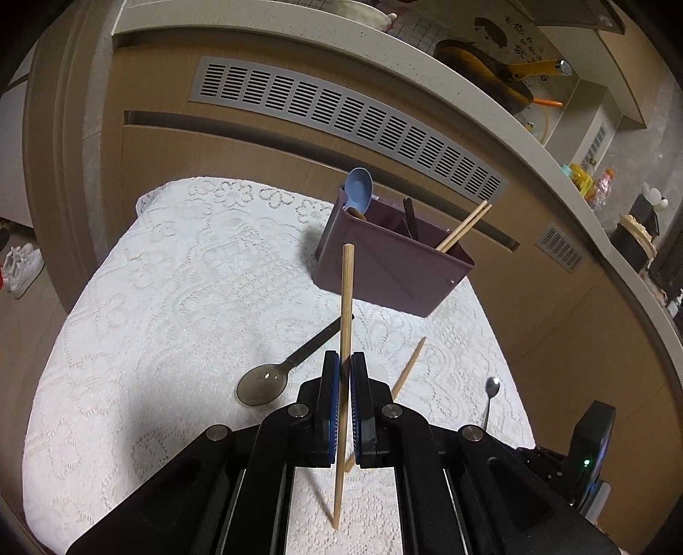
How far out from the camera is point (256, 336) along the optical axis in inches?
9.54

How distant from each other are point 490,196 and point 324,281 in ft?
1.280

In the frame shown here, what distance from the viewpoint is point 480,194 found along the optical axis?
445mm

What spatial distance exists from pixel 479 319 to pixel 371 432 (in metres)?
0.432

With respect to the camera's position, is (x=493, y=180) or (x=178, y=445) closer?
(x=178, y=445)

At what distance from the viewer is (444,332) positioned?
1.191 feet

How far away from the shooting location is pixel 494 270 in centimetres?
58.5

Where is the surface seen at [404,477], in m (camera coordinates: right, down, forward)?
(0.016, 0.048, 0.053)

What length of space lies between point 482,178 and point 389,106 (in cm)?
22.4

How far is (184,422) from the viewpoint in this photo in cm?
15.7

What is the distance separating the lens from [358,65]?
285mm

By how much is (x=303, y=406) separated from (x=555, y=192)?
2.076ft

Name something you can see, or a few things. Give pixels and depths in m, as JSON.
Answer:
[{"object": "tablecloth", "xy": [171, 278], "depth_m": 0.241}, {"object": "holder", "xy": [393, 273], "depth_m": 0.308}]

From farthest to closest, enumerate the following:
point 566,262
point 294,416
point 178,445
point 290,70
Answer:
point 566,262, point 290,70, point 178,445, point 294,416

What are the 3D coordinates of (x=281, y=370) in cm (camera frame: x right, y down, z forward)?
(-5.5, 7.3, 22.2)

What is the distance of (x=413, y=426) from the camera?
0.234 ft

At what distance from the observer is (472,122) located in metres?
0.343

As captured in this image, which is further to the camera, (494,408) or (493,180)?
(493,180)
